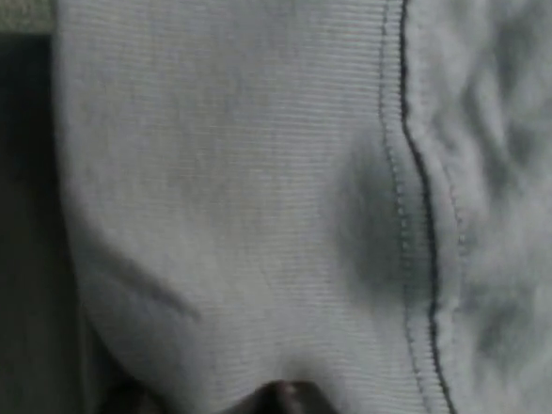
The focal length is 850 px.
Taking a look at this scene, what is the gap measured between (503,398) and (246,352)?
4.5 centimetres

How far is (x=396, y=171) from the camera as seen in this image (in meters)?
0.13

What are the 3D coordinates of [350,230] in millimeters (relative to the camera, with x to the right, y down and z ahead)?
(11, 3, 127)

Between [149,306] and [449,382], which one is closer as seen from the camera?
[149,306]

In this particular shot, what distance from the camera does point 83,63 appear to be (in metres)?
0.11

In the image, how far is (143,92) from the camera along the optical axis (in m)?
0.11

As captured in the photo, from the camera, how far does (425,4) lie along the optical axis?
13.2 cm

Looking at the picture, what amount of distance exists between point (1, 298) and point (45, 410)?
0.02 m

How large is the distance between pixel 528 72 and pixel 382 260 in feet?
0.13

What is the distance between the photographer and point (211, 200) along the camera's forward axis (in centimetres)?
11.7

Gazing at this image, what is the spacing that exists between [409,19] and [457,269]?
3.8cm

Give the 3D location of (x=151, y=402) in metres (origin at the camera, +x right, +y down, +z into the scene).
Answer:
(-0.016, 0.024, 0.105)

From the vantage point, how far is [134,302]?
109 mm

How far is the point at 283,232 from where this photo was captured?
0.401ft

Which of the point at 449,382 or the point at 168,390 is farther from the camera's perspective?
the point at 449,382

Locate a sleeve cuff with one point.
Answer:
[231,212]

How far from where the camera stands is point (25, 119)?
0.391 feet
